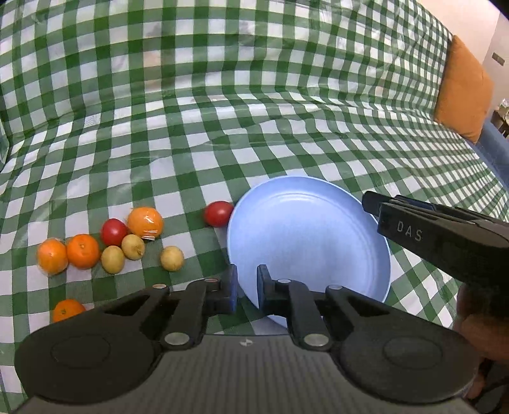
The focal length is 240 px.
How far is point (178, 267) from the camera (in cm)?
22.3
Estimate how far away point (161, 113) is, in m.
0.362
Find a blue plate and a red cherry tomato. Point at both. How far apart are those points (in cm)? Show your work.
Blue plate: at (313, 235), depth ≈ 27.7 cm
Red cherry tomato: at (218, 211), depth ≈ 25.3 cm
Gap across the image ≈ 11.5 cm
Depth gap = 27.7 - 25.3 = 2.4 cm
Straight-line distance = sqrt(gap across the image^2 + depth gap^2) = sqrt(11.5^2 + 2.4^2) = 11.7 cm
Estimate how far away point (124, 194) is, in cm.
26.6
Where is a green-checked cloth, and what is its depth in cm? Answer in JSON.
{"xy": [172, 105], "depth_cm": 38.1}
